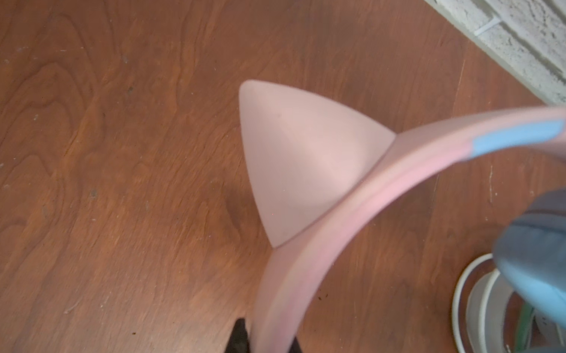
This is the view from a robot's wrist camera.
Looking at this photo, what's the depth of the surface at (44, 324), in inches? About 7.1 in
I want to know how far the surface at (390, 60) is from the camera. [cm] About 34.9 cm
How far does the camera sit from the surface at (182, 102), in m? About 0.239 m
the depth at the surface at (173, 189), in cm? About 22.7 cm
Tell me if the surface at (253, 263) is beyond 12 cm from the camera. Yes
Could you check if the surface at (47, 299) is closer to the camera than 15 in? Yes
